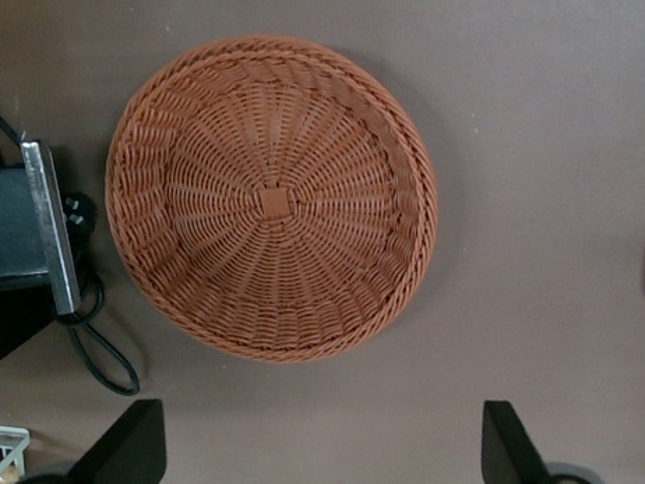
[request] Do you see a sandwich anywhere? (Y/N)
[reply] N
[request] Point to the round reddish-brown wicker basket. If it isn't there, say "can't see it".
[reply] (271, 197)
